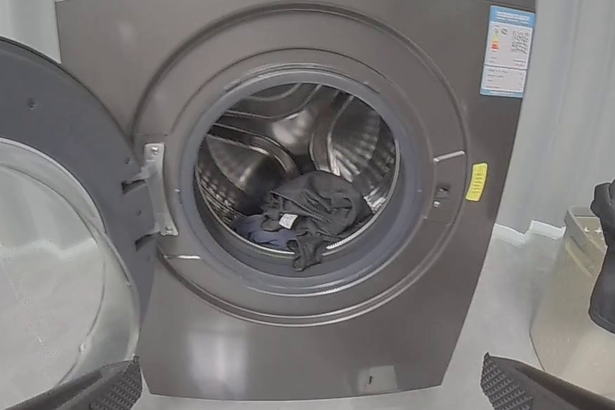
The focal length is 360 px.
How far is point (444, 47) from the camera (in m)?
0.40
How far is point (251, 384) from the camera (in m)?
0.62
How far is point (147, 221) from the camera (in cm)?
42.8
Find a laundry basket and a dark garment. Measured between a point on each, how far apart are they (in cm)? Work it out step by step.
Laundry basket: at (573, 347), depth ≈ 60.9 cm
Dark garment: at (325, 205), depth ≈ 63.5 cm
Gap across the image ≈ 60.7 cm
Depth gap = 63.5 - 60.9 = 2.6 cm
Distance = √(gap across the image² + depth gap²) = √(60.7² + 2.6²) = 60.8 cm
